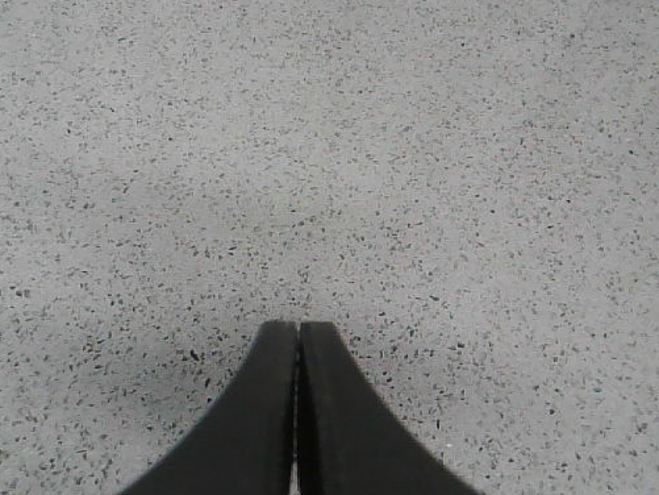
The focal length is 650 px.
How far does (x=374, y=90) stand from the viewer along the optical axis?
370 mm

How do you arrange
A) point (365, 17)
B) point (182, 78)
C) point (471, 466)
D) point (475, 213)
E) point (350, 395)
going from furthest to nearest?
1. point (365, 17)
2. point (182, 78)
3. point (475, 213)
4. point (471, 466)
5. point (350, 395)

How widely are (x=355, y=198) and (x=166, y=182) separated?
98mm

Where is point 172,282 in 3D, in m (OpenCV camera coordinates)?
(-0.074, 0.016, 0.303)

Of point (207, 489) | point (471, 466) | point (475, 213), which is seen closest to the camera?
point (207, 489)

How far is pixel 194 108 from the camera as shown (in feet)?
1.157

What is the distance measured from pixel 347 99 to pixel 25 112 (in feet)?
0.581

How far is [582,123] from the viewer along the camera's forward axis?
1.215 feet

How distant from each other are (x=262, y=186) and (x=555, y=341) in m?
0.159

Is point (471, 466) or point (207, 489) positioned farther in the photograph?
point (471, 466)

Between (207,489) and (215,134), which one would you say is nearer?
(207,489)

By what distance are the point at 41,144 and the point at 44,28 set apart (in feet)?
0.282

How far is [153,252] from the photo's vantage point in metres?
0.310

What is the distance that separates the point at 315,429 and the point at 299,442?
2.3cm

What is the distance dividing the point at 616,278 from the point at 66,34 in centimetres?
32.8

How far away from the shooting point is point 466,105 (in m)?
0.369

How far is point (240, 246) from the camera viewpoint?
12.41 inches

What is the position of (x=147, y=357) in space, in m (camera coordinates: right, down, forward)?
(-0.080, 0.048, 0.286)

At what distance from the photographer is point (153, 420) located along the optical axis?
0.274 metres

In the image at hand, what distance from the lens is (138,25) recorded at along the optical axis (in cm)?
37.8

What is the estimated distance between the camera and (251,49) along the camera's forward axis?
1.237ft

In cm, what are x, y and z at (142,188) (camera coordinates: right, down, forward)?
(-9.5, -3.0, 32.6)

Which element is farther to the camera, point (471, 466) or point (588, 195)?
point (588, 195)
